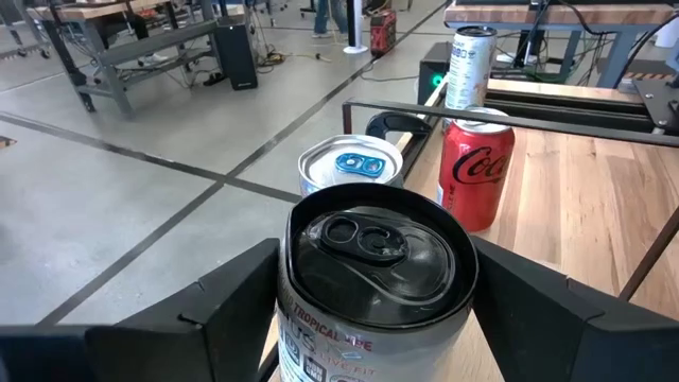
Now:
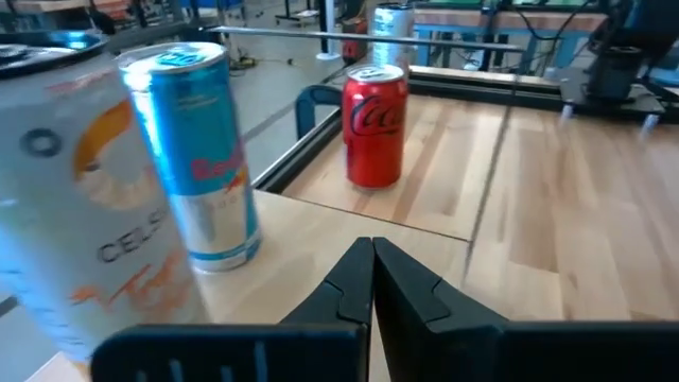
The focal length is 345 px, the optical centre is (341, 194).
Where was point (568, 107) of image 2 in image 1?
[659, 131]
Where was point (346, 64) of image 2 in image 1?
[374, 57]
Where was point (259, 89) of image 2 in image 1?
[288, 86]
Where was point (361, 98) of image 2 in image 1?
[467, 148]
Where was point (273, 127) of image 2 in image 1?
[303, 127]
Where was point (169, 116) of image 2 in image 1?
hidden
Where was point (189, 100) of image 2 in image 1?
hidden
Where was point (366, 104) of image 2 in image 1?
[474, 155]
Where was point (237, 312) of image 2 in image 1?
out of view
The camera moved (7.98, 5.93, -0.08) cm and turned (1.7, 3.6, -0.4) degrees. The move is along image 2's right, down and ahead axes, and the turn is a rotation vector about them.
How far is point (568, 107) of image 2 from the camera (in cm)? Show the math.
Match in image 1: (659, 131)
Lens distortion: small
Corrected for the turn = (659, 131) rotated by (-1.7, -3.6, 0.4) degrees = (620, 147)
Disparity in x = 620 - 568 = 52 px
Pixels from centre = 620 - 341 = 279 px
Depth = (focal length * move right - pixels from centre * move ahead) / disparity = (345 * 7.98 - 279 * (-0.08)) / 52 = (2753.1 - (-22.32)) / 52 = 2775.42 / 52 = 53.4 cm
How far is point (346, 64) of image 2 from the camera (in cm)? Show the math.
Match in image 1: (374, 57)
Lens distortion: small
Corrected for the turn = (374, 57) rotated by (-1.7, -3.6, 0.4) degrees = (353, 69)
Disparity in x = 353 - 346 = 7 px, too small to triangulate
Estimated depth ~ 393.2 cm
